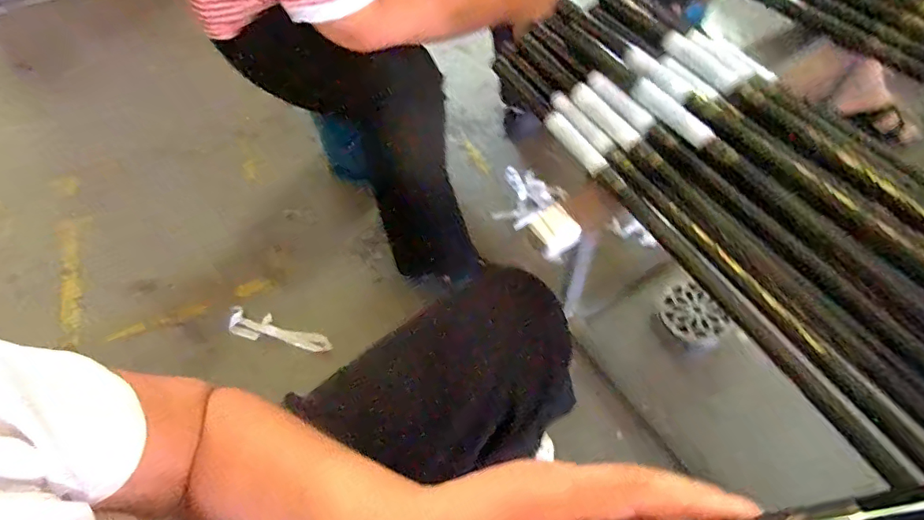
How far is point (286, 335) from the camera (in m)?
0.954
